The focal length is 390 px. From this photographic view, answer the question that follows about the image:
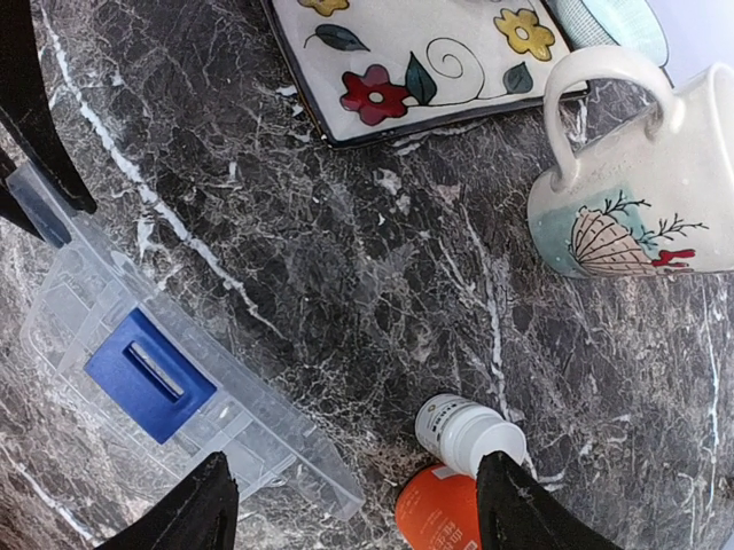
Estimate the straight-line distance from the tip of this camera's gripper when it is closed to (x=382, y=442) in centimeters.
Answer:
10.7

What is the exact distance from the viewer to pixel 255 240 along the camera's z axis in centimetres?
18.9

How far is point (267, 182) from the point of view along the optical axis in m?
0.193

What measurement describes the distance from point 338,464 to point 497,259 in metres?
0.143

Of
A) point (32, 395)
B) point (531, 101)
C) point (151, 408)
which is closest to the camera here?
point (151, 408)

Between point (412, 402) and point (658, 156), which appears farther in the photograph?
point (412, 402)

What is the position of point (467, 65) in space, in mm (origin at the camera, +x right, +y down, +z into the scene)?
(69, -131, 214)

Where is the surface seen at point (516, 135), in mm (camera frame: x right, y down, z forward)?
(104, -91, 230)

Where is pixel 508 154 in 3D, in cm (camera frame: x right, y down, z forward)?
(9.6, -7.7, 22.7)

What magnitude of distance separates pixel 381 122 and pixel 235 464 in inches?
7.39

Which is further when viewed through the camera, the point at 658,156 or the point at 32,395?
the point at 32,395

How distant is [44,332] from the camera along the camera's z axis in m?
0.159

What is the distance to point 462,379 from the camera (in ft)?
0.677

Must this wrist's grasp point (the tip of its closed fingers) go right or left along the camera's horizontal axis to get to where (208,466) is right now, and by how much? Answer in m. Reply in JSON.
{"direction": "left", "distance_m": 0.036}

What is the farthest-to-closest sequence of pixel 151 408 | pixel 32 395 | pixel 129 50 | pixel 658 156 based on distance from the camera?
pixel 129 50
pixel 32 395
pixel 658 156
pixel 151 408

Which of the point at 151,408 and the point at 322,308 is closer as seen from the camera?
the point at 151,408

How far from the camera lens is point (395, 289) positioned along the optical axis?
0.664 feet

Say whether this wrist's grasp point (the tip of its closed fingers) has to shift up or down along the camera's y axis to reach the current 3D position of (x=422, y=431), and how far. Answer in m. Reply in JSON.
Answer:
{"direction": "down", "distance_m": 0.026}

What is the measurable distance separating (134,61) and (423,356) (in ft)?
0.774

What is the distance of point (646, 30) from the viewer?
0.721 ft

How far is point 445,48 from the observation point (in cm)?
21.3

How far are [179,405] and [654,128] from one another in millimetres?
184

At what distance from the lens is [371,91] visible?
0.197 metres

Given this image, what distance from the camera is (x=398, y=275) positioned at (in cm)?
20.3

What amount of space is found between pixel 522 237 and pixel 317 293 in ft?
0.419

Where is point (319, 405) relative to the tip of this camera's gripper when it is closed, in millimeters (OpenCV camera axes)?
(-19, 12, 95)

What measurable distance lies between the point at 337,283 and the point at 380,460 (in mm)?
96
